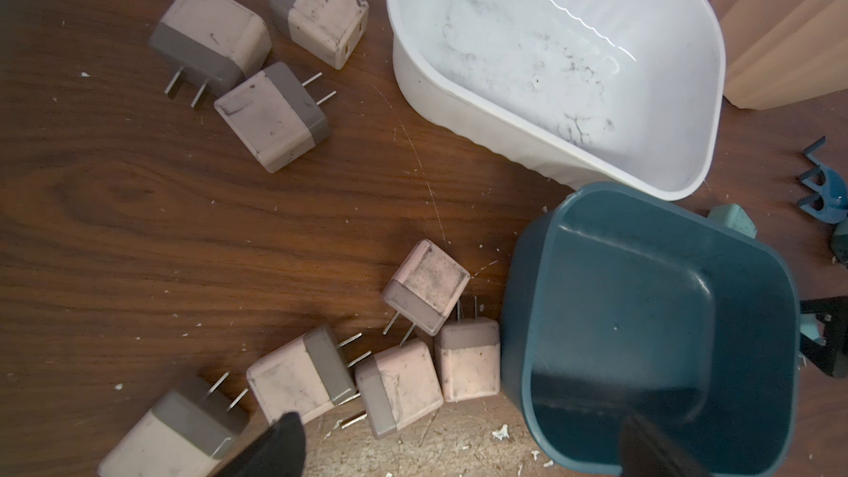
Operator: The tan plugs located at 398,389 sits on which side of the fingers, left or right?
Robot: It's left for the tan plugs located at 398,389.
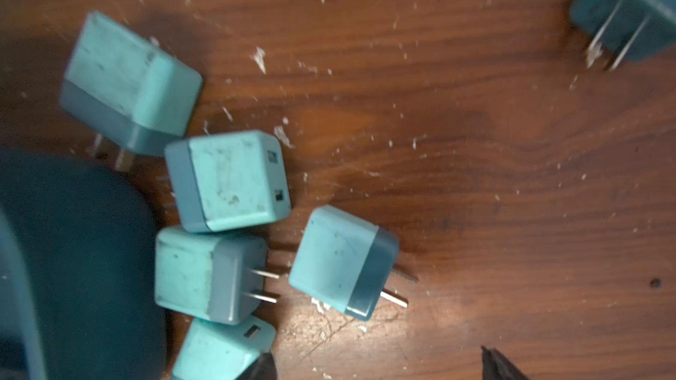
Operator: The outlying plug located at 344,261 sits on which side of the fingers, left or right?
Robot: It's left for the outlying plug located at 344,261.
